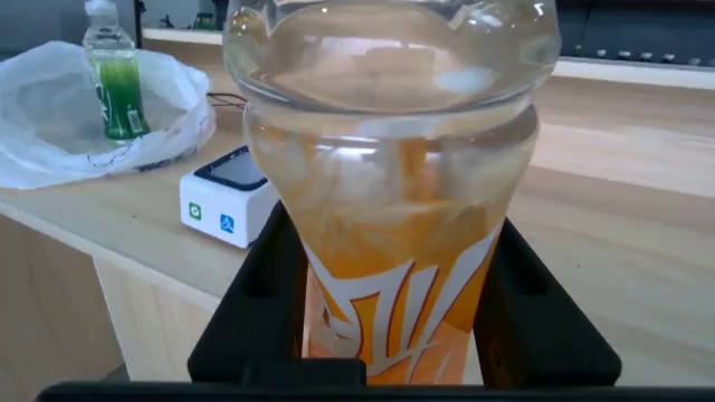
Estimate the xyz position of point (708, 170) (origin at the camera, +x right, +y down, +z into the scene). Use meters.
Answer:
(0.511, -0.043, 0.525)

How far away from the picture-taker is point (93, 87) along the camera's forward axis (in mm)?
658

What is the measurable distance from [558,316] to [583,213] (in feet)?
1.60

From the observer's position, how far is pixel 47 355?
1114mm

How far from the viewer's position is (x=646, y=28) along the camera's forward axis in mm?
1598

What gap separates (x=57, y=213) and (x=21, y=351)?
966mm

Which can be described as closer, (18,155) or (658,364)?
(658,364)

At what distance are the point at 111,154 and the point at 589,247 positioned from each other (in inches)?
25.13

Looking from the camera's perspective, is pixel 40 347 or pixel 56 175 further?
pixel 40 347

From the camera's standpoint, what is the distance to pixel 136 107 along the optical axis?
624 mm

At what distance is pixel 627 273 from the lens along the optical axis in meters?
0.38

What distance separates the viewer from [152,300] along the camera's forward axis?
0.37m

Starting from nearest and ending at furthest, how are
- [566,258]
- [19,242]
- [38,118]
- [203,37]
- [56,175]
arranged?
[566,258], [56,175], [38,118], [203,37], [19,242]

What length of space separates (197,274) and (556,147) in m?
0.57

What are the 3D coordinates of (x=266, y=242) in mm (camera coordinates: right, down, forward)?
(-23, 11, 96)

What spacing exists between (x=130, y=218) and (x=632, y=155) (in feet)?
2.33

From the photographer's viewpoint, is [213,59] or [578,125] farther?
[213,59]

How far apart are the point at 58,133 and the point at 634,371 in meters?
0.85

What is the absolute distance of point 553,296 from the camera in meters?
0.08

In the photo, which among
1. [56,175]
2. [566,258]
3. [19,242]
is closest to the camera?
[566,258]

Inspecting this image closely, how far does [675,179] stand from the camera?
21.53 inches

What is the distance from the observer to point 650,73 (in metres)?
0.43

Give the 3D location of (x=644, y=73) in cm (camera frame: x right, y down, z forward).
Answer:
(34.2, -15.1, 43.0)
